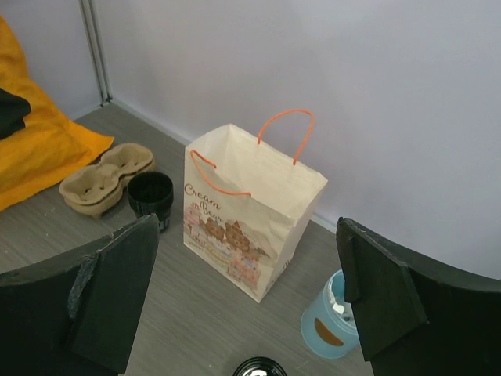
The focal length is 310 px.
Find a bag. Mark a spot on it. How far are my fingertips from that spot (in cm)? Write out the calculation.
Where the fingertips would meet: pixel (245, 224), depth ≈ 14.9 cm
Bag: pixel (251, 197), depth ≈ 44.5 cm
Forward = object depth − fingertip depth = 44.5 − 14.9 = 29.6 cm
Right of the fingertips ≈ 0.3 cm
Down from the fingertips ≈ -0.3 cm
Straight-line distance = √(forward² + right² + down²) = √(29.6² + 0.3² + (-0.3)²) = 29.6 cm
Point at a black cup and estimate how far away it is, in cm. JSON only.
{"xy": [150, 189], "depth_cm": 66.5}
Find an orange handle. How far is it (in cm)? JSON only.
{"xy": [294, 110], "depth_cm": 61.8}
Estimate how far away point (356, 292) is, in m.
0.12
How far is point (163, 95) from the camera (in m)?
0.88
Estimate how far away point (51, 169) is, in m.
0.74
